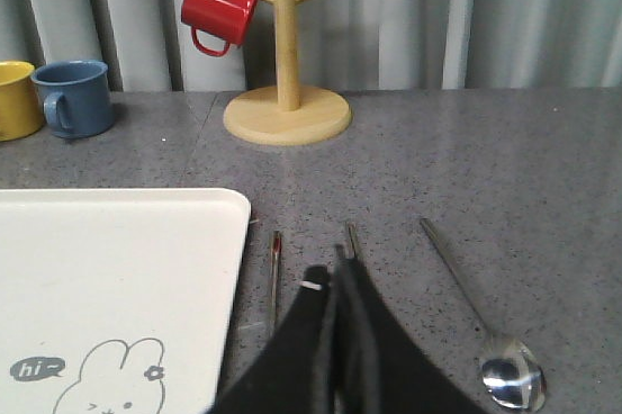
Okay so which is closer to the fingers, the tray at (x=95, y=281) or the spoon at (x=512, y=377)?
the spoon
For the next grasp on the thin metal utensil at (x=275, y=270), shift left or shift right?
left
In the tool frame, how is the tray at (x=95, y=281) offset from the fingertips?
17.3 centimeters to the left, 15.7 centimeters down and 24.7 centimeters forward
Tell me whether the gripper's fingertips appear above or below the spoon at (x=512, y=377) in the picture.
above
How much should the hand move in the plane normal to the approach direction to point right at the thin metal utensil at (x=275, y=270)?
4.4 centimeters to the left and 15.4 centimeters down
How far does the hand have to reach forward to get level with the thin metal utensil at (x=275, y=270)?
25.7 centimeters
